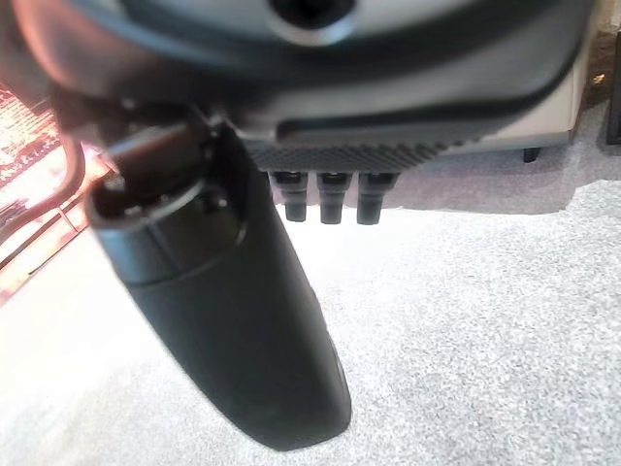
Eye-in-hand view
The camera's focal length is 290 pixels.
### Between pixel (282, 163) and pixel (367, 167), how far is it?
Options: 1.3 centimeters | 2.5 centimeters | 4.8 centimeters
2.5 centimeters

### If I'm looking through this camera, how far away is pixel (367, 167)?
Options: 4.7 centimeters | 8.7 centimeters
8.7 centimeters

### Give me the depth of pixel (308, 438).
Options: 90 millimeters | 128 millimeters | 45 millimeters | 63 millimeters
90 millimeters

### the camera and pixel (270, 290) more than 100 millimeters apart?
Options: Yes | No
No

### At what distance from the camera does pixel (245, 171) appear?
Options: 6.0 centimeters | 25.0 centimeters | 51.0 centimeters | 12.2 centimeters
6.0 centimeters

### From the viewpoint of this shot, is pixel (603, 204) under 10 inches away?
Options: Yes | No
No

